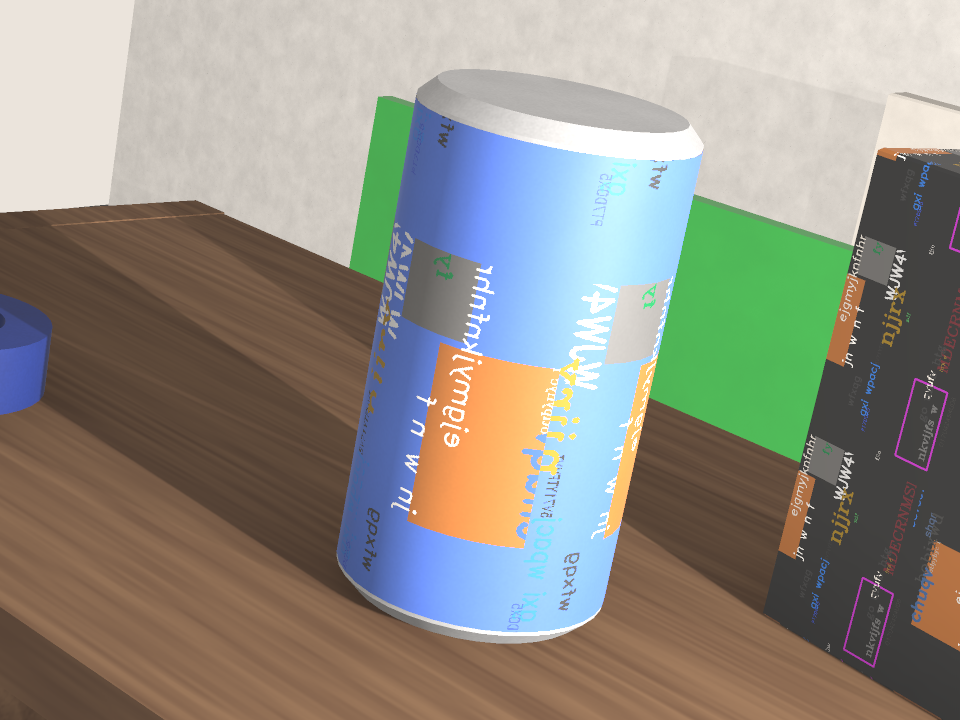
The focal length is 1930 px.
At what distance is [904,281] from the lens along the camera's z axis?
0.450m

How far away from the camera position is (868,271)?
0.458m

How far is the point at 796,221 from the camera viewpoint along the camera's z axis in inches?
158.53

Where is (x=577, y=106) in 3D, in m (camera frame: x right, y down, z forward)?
(0.022, -0.056, 0.431)

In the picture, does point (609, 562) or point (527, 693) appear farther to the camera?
point (609, 562)

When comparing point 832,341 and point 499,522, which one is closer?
point 499,522

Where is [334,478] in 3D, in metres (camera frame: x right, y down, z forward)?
(-0.040, 0.032, 0.525)

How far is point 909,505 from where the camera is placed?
0.453m

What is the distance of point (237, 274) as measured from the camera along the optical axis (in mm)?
696

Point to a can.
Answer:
(514,352)

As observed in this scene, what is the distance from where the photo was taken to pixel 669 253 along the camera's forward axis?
43.0cm

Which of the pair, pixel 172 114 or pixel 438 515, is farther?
pixel 172 114

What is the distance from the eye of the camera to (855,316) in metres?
0.461

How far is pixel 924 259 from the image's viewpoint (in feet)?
1.461

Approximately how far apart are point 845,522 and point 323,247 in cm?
471.2

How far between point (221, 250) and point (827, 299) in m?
0.878

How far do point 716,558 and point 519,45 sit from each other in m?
4.118

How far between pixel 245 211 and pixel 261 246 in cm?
468.2
